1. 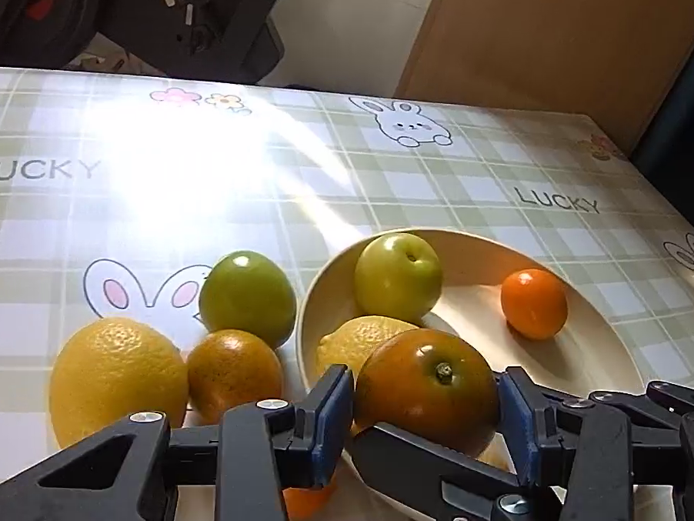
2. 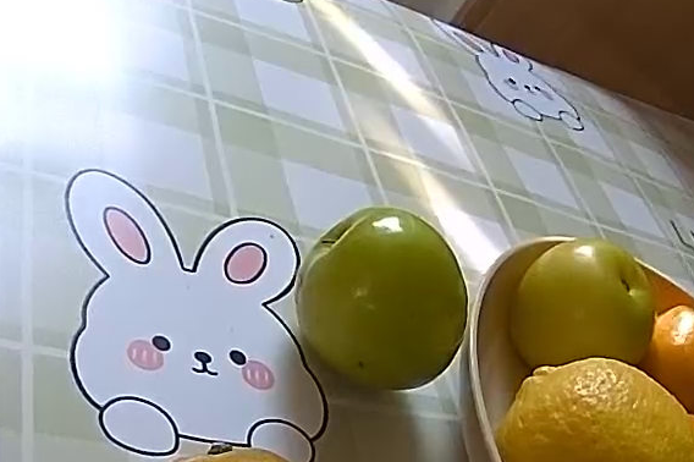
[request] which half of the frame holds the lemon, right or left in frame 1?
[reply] Left.
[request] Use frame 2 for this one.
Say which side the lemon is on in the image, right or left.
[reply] Right.
